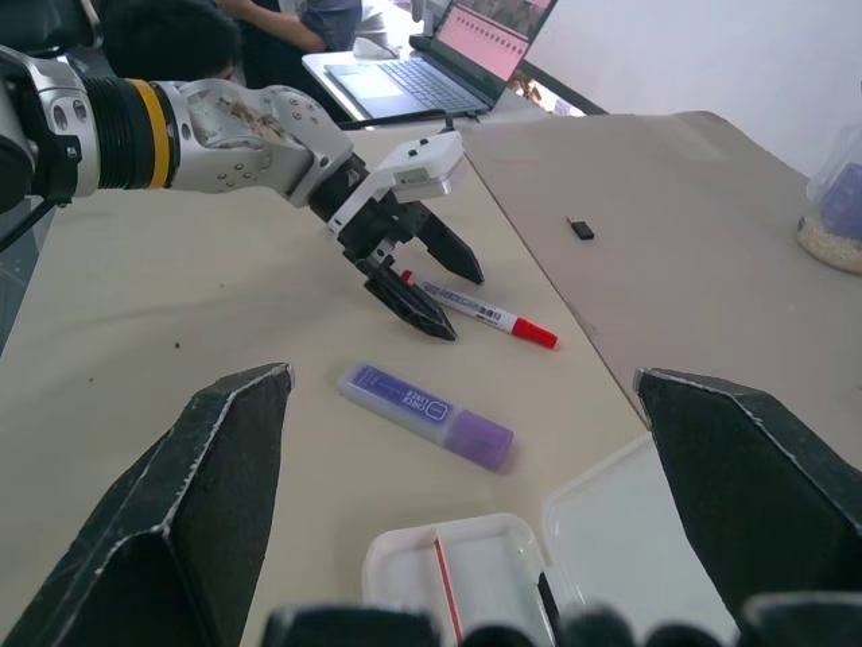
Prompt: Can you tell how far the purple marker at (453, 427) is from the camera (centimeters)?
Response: 30.9 cm

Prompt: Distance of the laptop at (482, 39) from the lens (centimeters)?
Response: 105.0 cm

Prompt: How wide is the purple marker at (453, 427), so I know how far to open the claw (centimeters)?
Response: 2.5 cm

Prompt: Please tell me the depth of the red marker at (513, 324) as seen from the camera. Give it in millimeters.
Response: 385 mm

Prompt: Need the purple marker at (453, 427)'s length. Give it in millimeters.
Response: 110 mm

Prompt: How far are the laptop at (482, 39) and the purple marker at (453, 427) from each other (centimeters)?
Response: 97.8 cm

